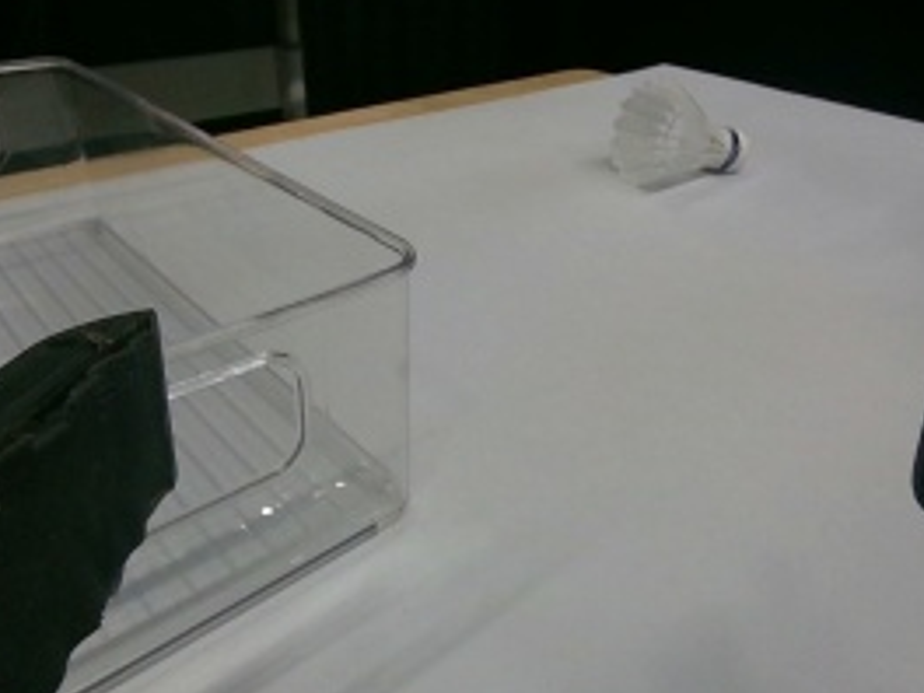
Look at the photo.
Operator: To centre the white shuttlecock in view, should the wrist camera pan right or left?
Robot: Right.
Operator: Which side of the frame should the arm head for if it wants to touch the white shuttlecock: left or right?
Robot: Right.
